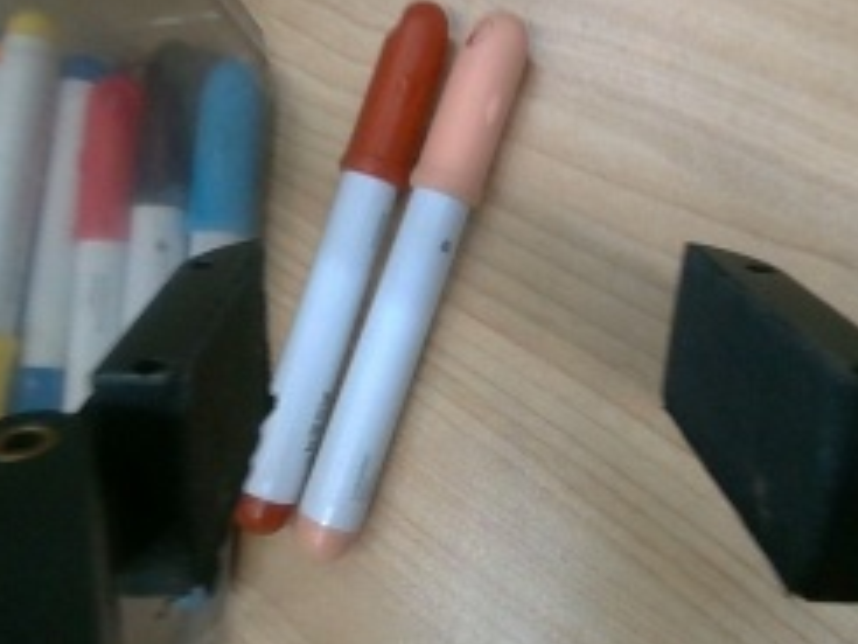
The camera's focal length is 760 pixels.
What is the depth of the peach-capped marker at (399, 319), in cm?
17.7
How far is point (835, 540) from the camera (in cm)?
7.3
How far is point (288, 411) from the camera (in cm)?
18.2
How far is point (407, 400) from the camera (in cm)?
18.7
